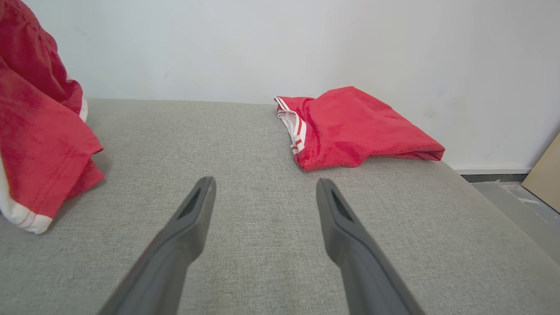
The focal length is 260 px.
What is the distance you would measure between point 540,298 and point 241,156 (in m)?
0.296

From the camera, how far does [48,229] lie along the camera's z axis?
0.180 m

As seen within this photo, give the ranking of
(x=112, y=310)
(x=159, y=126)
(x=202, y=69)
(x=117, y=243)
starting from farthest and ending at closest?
1. (x=202, y=69)
2. (x=159, y=126)
3. (x=117, y=243)
4. (x=112, y=310)

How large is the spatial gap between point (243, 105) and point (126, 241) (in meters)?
0.303

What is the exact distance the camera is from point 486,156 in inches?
34.54

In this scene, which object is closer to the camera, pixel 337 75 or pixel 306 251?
pixel 306 251

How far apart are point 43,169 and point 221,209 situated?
0.479ft

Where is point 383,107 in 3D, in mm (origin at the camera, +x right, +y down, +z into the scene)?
(164, -79, 420)

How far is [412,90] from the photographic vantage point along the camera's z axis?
70.3 centimetres

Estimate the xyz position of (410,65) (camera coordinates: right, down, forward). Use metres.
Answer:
(0.328, -0.232, 0.667)

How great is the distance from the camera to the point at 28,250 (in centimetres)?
16.6

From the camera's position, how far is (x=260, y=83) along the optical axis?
24.69 inches

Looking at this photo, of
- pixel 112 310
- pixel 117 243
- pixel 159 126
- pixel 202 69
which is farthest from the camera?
pixel 202 69

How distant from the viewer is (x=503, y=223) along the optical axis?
0.275m

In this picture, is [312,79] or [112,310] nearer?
[112,310]

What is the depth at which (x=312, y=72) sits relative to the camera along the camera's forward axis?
0.633 meters

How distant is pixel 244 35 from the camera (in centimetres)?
56.9

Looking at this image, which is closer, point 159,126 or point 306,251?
point 306,251

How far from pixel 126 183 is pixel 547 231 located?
114.1cm

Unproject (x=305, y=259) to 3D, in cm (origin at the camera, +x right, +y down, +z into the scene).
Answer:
(2.0, 7.9, 19.7)

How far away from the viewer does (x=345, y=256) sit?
7.9cm

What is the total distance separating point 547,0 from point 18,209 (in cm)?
105.7

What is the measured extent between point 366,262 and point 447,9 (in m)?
0.751
